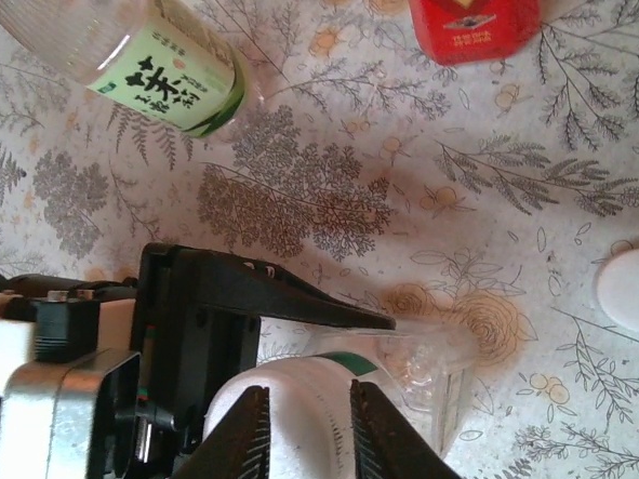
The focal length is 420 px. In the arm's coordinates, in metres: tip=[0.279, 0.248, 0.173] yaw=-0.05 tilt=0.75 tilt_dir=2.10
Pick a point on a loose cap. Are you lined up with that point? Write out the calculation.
Loose cap: pixel (622, 283)
Where the gripper would land if it went straight down: (310, 404)
Gap right in the picture ≈ 0.086 m
Gap up in the picture ≈ 0.034 m
Picture right, in the arm's axes = (cos(yaw), sin(yaw)) = (cos(-0.05), sin(-0.05)) = (0.999, -0.050)
Picture up, in the arm's axes = (-sin(yaw), cos(yaw)) = (0.050, 0.999)
Move = gap right × picture right + gap up × picture up = 0.086 × (0.999, -0.050) + 0.034 × (0.050, 0.999) = (0.088, 0.030) m
Goal = tip + move = (0.279, 0.248) + (0.088, 0.030) = (0.367, 0.278) m
Length of the move = √(0.088² + 0.030²) = 0.093 m
Lined up (within 0.02 m)? 0.093 ≥ 0.02, so no
